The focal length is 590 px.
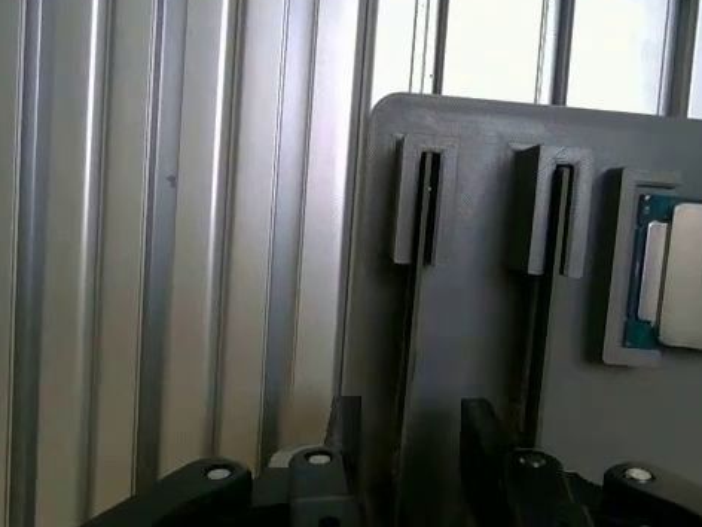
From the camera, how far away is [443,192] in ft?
0.507

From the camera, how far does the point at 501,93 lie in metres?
0.182

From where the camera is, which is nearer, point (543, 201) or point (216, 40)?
point (543, 201)

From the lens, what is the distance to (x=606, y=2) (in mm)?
180

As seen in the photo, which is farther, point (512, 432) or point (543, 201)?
point (512, 432)

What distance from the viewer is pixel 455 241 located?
0.179 metres

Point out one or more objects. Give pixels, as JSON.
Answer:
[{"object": "grey fixture plate", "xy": [692, 466]}]

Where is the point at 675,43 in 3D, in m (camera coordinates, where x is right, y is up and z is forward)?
(0.105, 0.071, 0.184)

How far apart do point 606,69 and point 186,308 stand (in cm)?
15.4

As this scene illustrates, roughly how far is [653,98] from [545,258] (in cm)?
7.1

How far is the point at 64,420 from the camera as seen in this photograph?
0.625ft

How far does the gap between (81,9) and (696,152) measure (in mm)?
196

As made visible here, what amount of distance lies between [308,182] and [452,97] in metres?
0.052

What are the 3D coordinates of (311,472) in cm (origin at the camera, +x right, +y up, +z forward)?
(-0.7, -3.7, 10.3)

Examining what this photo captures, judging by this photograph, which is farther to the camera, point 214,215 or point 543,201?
point 214,215

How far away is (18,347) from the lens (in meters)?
0.190

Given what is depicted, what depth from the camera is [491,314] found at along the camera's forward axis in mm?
180

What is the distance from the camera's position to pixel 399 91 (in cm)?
17.7
